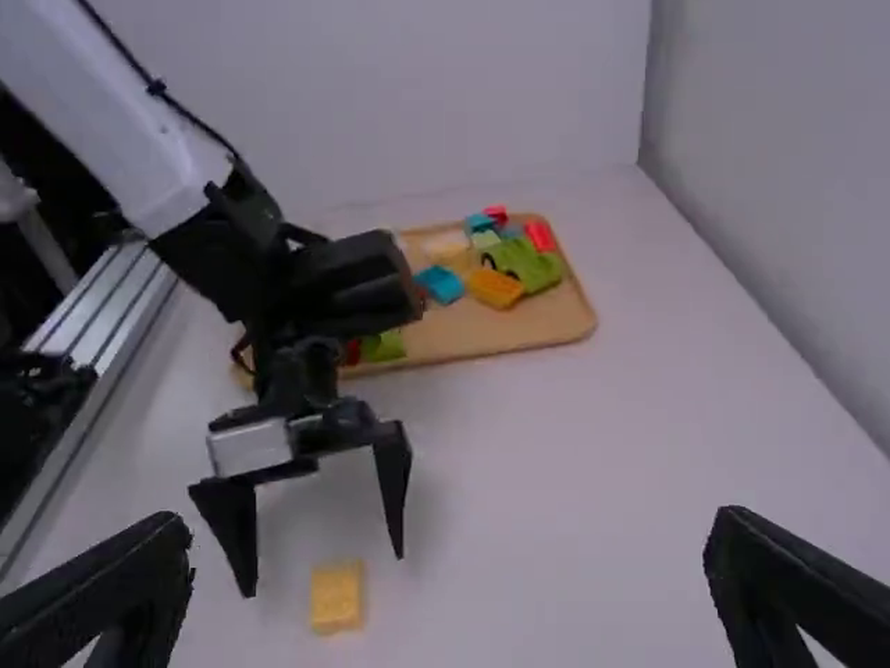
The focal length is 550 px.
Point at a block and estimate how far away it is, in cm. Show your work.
Location: (338, 583)
Edges: (312, 597), (363, 597)
Size in the image = 363 − 312 = 51 px
True size ≈ 3.4 cm
Depth = focal length × true size / size in the image = 550 × 3.4 / 51 = 36.7 cm
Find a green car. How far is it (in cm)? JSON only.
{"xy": [515, 258], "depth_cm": 63.4}
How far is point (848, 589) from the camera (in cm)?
6.3
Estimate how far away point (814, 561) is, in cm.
7.0
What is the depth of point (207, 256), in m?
0.325
